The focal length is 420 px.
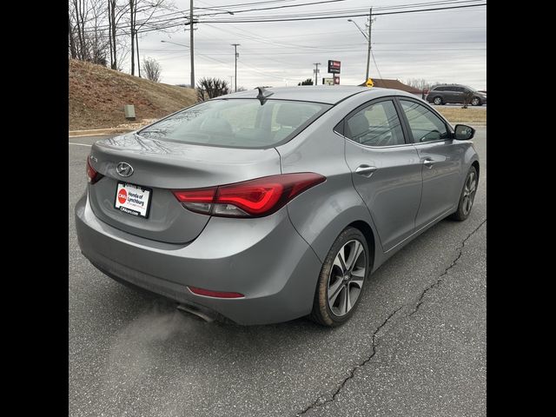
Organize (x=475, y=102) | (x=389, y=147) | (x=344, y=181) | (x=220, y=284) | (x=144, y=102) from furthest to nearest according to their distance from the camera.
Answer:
(x=475, y=102) > (x=144, y=102) > (x=389, y=147) > (x=344, y=181) > (x=220, y=284)

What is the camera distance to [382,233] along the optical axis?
2943mm

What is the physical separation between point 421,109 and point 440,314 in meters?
1.94

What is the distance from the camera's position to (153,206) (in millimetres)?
2217

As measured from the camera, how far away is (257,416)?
1985mm

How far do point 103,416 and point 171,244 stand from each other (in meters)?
0.86

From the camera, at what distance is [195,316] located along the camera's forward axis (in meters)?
2.48

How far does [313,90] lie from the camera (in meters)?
3.26

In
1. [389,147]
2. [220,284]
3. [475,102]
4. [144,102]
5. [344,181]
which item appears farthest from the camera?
[475,102]

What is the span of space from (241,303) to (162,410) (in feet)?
2.03

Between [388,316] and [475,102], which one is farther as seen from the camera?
[475,102]

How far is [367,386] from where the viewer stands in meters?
2.19

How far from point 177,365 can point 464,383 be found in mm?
1546

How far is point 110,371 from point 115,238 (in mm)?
719

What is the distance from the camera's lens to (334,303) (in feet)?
8.73

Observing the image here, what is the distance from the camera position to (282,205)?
83.1 inches

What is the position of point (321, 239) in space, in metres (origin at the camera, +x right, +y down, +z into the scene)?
(0.24, 0.17, 2.32)

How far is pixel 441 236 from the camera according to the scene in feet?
14.5

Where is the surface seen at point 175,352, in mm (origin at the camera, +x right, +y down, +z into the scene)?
(-594, 836, 2443)

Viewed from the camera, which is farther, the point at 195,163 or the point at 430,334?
the point at 430,334

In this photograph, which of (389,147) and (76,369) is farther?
(389,147)

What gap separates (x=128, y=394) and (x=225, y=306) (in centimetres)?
66

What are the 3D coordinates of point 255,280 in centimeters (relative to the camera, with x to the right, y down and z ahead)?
(-11, 36, 209)
